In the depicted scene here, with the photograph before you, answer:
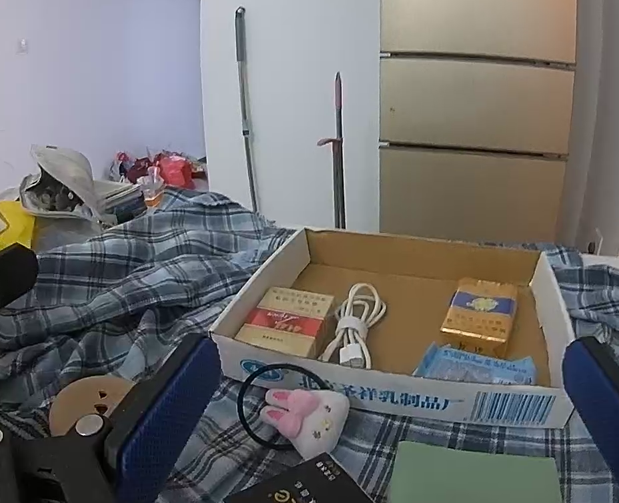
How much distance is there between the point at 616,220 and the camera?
3.405ft

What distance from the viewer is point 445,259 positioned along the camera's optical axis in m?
0.373

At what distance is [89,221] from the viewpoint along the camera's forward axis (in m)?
0.459

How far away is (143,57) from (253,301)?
10.393ft

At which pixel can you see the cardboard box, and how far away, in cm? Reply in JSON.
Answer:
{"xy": [389, 397], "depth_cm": 23.4}

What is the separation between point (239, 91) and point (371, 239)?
4.963 feet

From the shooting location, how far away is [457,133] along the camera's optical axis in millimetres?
982

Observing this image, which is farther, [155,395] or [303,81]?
[303,81]

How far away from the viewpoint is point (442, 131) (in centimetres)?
99.5

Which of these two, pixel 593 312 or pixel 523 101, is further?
pixel 523 101

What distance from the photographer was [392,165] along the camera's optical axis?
108.7 cm

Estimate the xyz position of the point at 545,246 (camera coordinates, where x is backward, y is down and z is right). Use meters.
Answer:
(-0.427, -0.002, 0.276)

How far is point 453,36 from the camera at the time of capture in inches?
34.56

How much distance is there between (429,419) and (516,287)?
0.185 meters

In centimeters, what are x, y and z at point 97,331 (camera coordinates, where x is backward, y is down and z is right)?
(-30.7, 6.9, -18.0)

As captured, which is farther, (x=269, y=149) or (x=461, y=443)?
(x=269, y=149)

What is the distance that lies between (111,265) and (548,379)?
401 mm

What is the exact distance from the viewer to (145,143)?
3.059 metres
